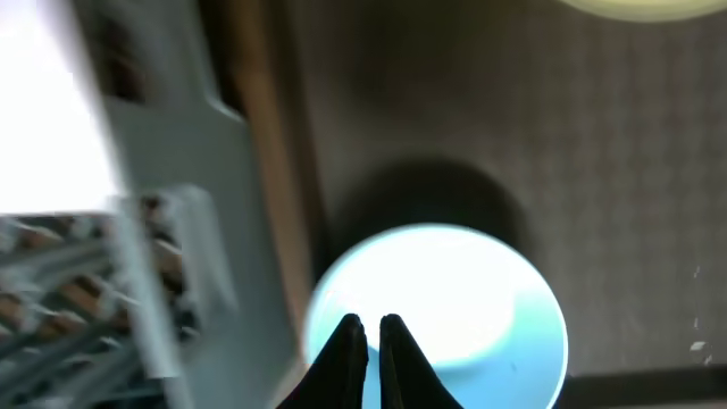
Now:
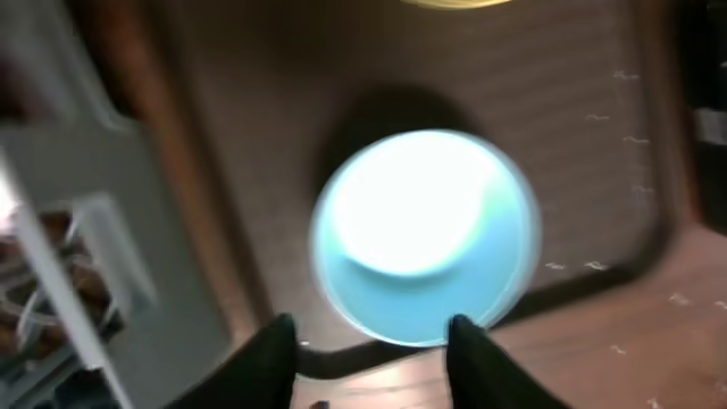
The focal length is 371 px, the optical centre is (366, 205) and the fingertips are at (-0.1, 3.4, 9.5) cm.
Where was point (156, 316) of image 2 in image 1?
[232, 325]
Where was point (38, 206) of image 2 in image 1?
[138, 194]
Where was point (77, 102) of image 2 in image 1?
[188, 85]
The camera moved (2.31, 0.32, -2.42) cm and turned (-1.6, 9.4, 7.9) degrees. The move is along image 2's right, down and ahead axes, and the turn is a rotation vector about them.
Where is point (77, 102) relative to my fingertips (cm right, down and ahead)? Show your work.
Same point in image 1: (188, 85)
Lens distortion: small
Corrected for the turn = (188, 85) rotated by (1.6, -9.4, -7.9) degrees = (86, 93)
Shift in x = 86 − 77 = 9 px, too small to triangulate
Depth by eye ≈ 16.4 cm
Right of the camera ≈ -13.0 cm
Down from the camera ≈ -4.6 cm
From the fingertips = (right, down, depth) − fingertips = (-13.0, -4.6, 16.4) − (-0.1, 3.4, 9.5) = (-12.9, -8.0, 6.9) cm
Is that point where the fingertips would close? no
